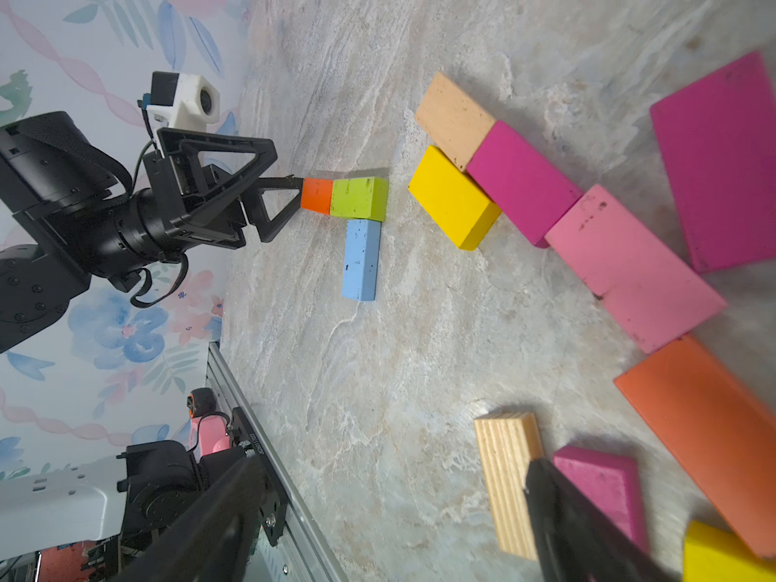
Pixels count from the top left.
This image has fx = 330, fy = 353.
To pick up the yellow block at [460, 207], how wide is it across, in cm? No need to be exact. 3 centimetres
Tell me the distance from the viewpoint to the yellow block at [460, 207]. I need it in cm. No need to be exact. 19 centimetres
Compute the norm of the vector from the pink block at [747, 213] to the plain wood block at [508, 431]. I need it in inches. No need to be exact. 5 inches
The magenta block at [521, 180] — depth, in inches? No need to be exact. 6 inches
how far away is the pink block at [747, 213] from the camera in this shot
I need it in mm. 103 millimetres
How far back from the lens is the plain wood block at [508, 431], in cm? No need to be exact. 16 centimetres
